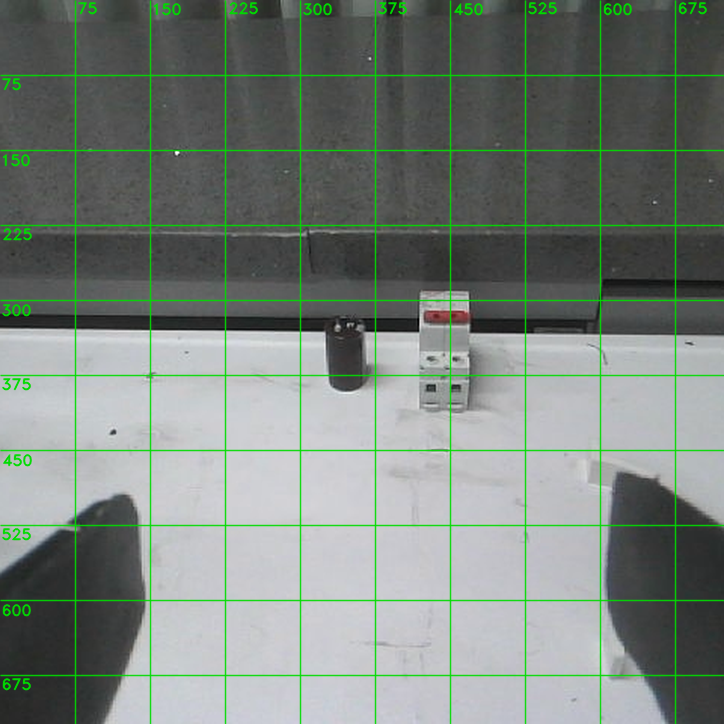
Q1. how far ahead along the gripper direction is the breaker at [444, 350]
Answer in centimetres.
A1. Around 39.8 centimetres forward.

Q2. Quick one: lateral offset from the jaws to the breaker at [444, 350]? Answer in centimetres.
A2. Close to 5.0 centimetres right.

